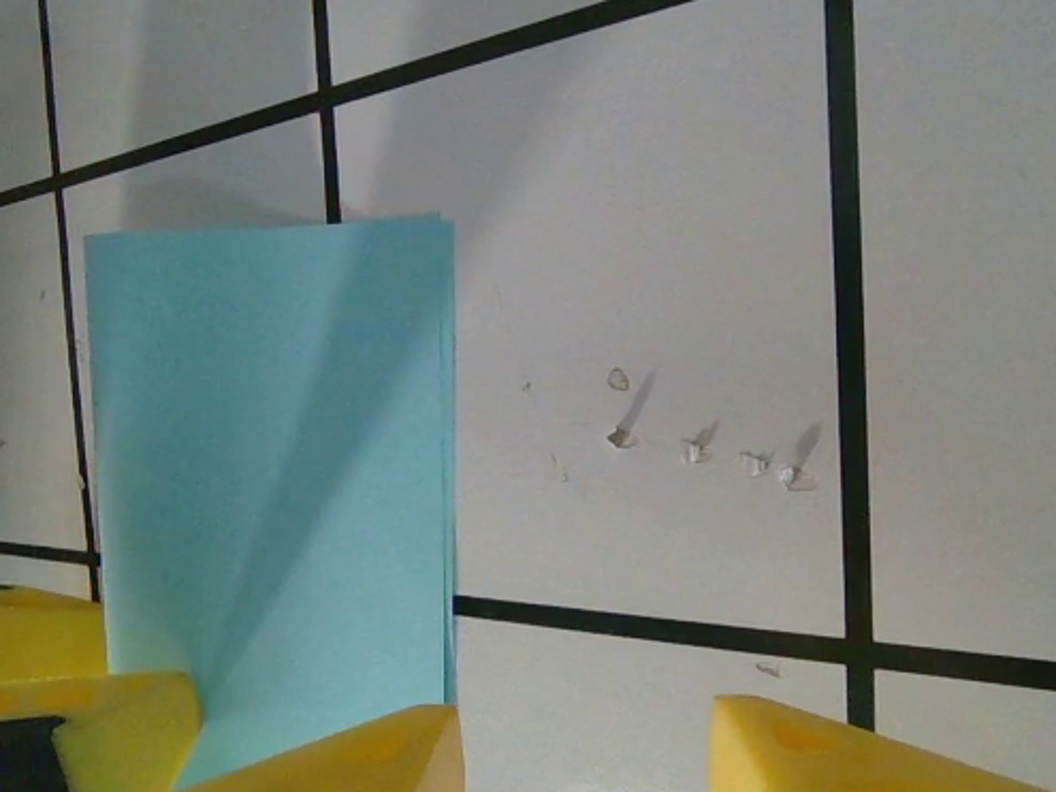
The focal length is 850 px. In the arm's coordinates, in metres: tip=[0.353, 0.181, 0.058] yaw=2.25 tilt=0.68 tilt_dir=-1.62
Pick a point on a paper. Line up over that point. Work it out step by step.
Paper: at (276, 361)
Where the gripper would land: (733, 642)
Error right in the picture ~ -0.101 m
Error up in the picture ~ 0.049 m
Picture right, in the arm's axes = (cos(yaw), sin(yaw)) = (cos(2.25), sin(2.25)) = (-0.628, 0.778)
Picture up, in the arm's axes = (-sin(yaw), cos(yaw)) = (-0.778, -0.628)
Move = error right * picture right + error up * picture up = -0.101 * (-0.628, 0.778) + 0.049 * (-0.778, -0.628) = (0.025, -0.109) m
New position = tip + move = (0.353, 0.181) + (0.025, -0.109) = (0.378, 0.072) m
Distance to move = sqrt(0.025**2 + (-0.109)**2) = 0.112 m
Lined up to begin with (within 0.02 m)? 0.112 >= 0.02, so no
